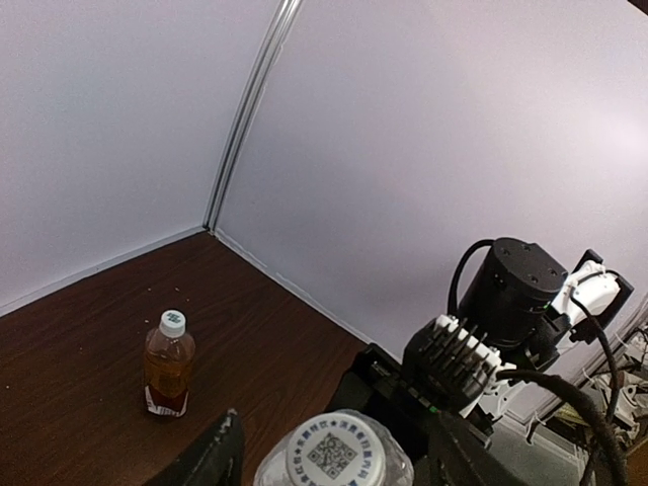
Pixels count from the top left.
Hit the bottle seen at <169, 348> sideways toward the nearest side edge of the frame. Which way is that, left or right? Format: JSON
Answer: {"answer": "left"}
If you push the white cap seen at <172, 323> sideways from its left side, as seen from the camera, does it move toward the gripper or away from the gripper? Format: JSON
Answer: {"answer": "toward the gripper"}
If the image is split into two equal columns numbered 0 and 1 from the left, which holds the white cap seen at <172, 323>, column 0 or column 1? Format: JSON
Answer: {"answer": "column 0"}
